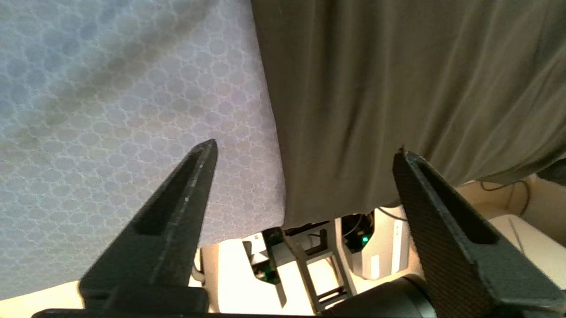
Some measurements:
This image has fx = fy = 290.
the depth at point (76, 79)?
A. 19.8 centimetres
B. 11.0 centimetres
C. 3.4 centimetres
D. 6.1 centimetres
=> B. 11.0 centimetres
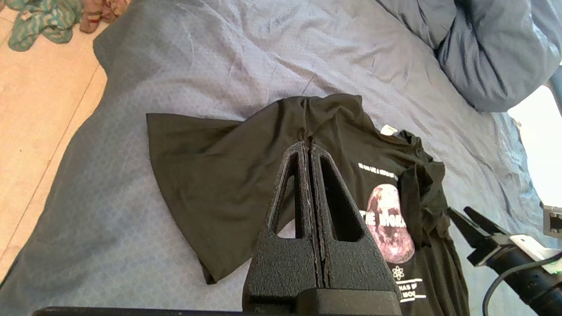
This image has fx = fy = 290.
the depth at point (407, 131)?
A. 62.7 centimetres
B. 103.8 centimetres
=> A. 62.7 centimetres
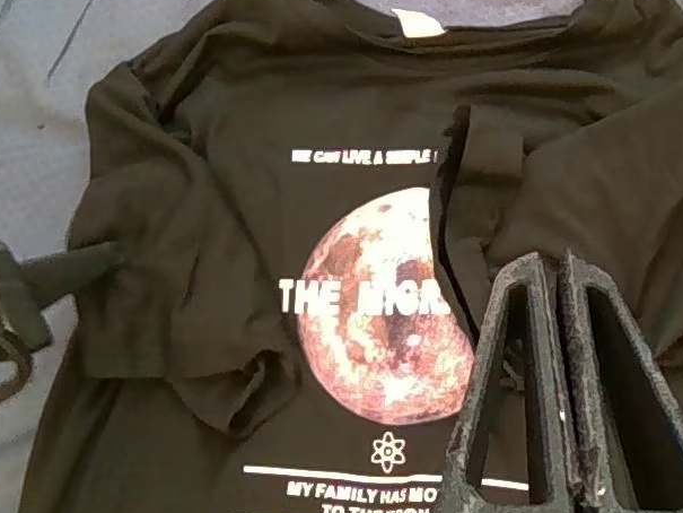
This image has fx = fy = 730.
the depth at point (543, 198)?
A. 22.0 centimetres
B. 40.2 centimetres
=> B. 40.2 centimetres
